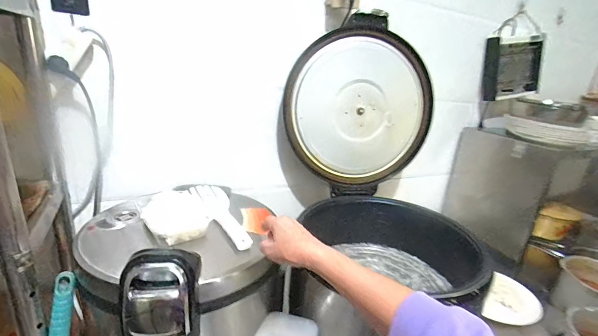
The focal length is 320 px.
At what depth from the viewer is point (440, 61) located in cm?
137.0

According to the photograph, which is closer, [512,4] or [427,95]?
[427,95]

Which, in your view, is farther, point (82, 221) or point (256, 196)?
point (256, 196)

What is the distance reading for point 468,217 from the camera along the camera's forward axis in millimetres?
1314

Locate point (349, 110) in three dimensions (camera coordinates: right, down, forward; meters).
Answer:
(0.149, -0.164, 0.924)

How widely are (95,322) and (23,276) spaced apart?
6.75 inches

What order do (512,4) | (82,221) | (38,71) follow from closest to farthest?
(38,71)
(82,221)
(512,4)

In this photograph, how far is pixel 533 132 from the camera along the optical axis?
3.438 ft

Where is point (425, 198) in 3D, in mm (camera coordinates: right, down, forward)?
(571, 140, 1418)

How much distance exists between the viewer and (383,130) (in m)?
0.939

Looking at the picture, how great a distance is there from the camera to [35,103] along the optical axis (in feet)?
2.173

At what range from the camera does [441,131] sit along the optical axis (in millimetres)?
1322

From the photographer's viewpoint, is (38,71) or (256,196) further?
(256,196)

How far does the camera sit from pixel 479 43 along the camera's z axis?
1179 millimetres

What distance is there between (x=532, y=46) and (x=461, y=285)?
0.912 m

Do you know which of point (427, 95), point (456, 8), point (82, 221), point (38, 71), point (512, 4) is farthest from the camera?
point (456, 8)

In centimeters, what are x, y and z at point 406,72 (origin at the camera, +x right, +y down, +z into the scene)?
(31.2, -27.2, 92.7)

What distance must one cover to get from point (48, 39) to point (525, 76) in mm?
1464

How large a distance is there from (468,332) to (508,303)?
2.505 feet

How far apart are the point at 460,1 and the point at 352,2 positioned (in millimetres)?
621

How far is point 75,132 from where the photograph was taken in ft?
2.478

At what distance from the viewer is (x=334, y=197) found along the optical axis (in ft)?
3.328

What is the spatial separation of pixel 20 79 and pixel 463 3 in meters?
1.326
